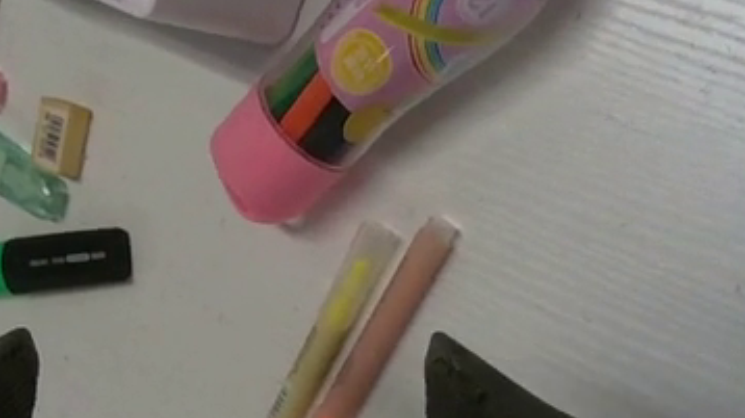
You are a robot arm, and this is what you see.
Operator: how far away is the fat pink tube from the camera in this shot
I need it in m. Return JSON.
Robot: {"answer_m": 0.231}
Operator: how far away is the green highlighter from the camera in this shot
I need it in m. Return JSON.
Robot: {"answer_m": 0.374}
Operator: Determine the left-right offset of the fat pink tube from the fingertips. I need it in m. Return JSON. Use signs: + is right.
Robot: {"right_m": 0.040}
Operator: Should the hand be moved left or right to match up with the green highlighter? Return JSON.
Robot: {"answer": "left"}
